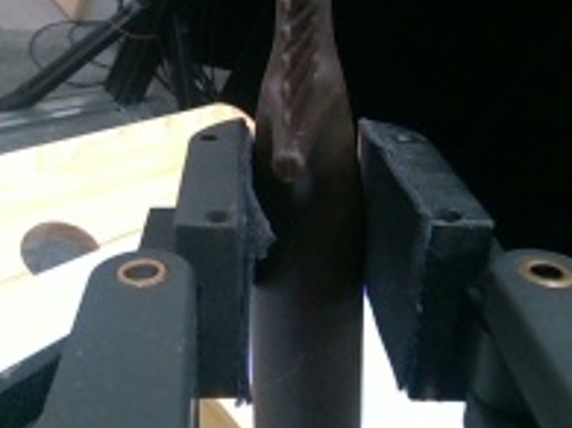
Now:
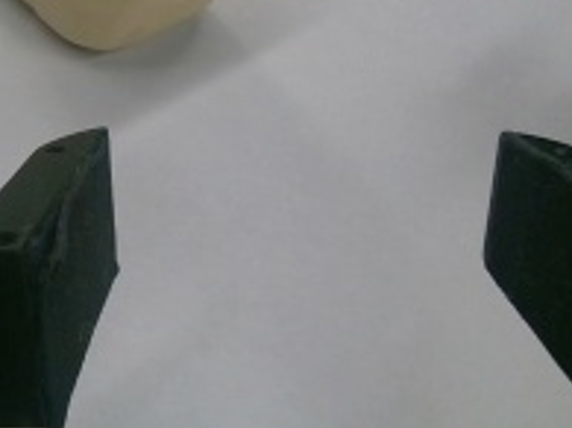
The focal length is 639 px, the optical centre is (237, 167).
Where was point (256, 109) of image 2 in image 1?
out of view
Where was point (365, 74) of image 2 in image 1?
out of view
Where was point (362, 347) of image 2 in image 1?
out of view
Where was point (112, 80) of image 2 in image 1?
out of view
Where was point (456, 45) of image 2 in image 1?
out of view
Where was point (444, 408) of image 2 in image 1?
out of view
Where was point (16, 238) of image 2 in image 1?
on the gripper
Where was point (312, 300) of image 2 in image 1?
out of view
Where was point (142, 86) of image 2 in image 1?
out of view
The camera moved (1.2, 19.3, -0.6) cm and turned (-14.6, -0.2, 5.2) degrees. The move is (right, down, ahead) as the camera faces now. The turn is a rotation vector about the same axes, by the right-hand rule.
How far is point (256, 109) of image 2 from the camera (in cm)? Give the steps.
Same point in image 1: out of view, so can't triangulate
Depth by eye ~ 25.9 cm
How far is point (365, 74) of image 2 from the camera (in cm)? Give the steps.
Same point in image 1: out of view, so can't triangulate
Depth by eye ~ 30.2 cm
